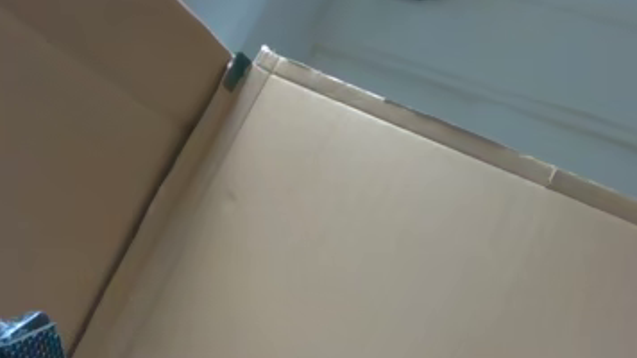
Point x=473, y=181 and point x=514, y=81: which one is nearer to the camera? point x=473, y=181
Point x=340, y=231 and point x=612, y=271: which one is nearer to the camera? point x=612, y=271
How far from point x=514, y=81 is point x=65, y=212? 2063 mm
